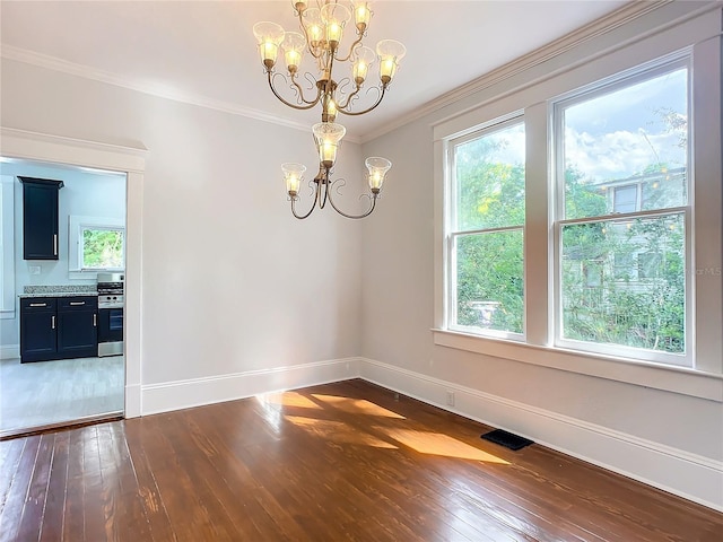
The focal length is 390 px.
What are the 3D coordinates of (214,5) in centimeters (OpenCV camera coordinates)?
(-93, -167, 246)

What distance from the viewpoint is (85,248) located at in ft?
21.0

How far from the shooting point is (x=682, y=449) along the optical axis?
7.45 feet

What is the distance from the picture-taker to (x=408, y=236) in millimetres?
4207

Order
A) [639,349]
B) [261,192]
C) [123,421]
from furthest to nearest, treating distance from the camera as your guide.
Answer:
[261,192] → [123,421] → [639,349]

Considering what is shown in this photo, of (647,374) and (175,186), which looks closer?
(647,374)

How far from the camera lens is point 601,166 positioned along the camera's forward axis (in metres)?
2.73

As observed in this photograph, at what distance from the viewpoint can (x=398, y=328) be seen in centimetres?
435

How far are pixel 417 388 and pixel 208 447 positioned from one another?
2.07 meters

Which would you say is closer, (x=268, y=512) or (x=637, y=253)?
(x=268, y=512)

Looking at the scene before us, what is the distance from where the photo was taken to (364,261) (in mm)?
4879

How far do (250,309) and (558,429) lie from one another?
299cm

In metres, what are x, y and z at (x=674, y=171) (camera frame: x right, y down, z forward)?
(1.91, -0.61, 2.38)

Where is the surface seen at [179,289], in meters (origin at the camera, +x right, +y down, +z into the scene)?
(-1.74, 0.18, 3.72)

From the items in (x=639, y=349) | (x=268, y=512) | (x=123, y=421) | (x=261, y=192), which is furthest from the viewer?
(x=261, y=192)

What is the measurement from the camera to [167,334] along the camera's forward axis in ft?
12.1

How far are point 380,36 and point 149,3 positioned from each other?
1507mm

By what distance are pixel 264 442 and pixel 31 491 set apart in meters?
1.39

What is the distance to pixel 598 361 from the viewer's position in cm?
263

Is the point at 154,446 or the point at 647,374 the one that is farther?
the point at 154,446

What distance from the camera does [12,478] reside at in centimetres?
245

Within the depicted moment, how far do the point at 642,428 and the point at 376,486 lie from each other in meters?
1.69

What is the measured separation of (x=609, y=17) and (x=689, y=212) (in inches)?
53.9
